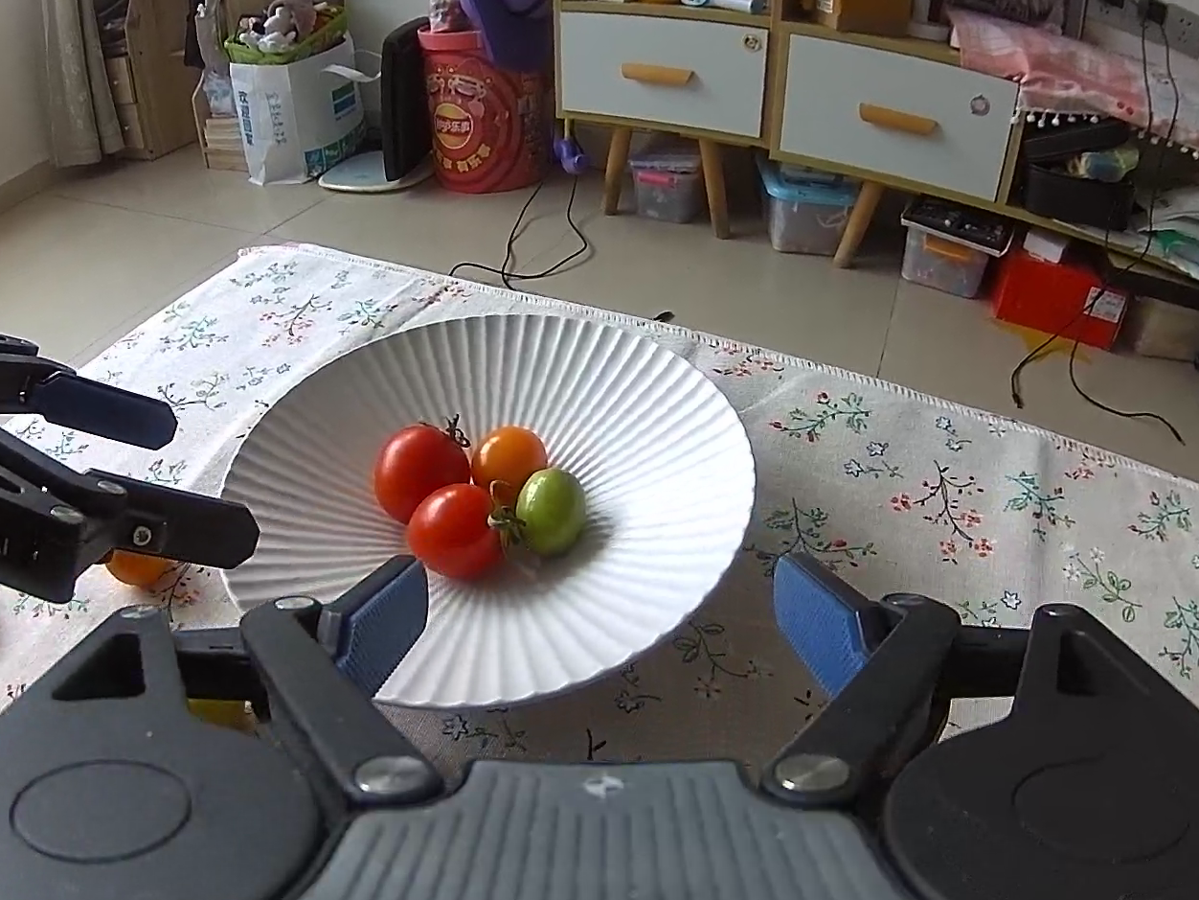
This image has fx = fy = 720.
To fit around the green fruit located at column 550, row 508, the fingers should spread 26 mm.
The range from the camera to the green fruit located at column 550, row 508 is 263 mm.
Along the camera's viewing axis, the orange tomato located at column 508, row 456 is 284 mm out.
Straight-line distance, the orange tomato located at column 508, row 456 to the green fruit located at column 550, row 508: 33 mm.
